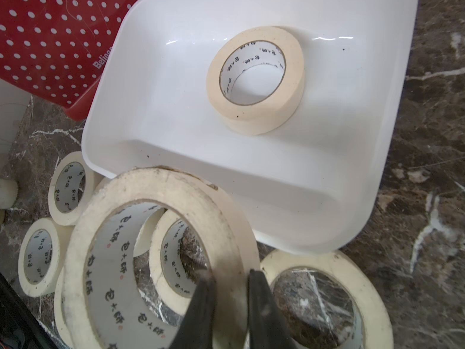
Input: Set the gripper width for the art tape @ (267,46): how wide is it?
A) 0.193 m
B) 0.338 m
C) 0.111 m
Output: C)
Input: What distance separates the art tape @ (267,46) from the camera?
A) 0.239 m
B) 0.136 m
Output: A)
